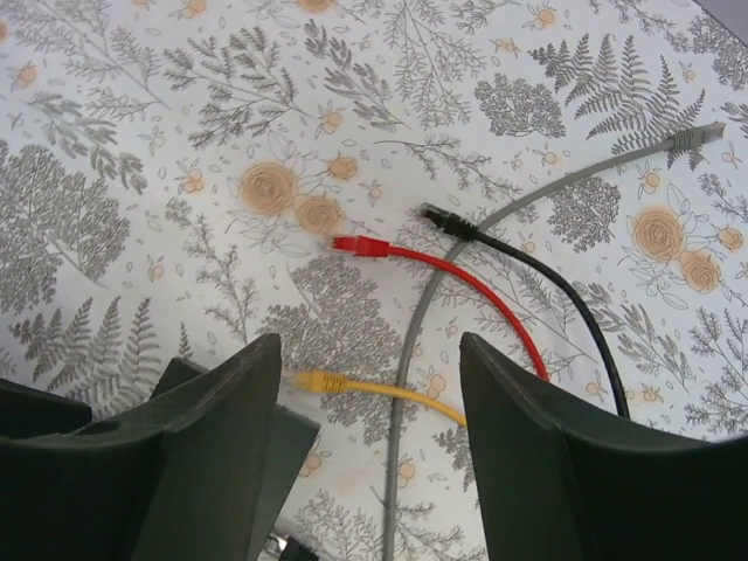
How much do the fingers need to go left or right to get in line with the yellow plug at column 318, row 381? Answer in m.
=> 0.034 metres to the left.
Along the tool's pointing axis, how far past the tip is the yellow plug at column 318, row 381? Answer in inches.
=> 2.3 inches.
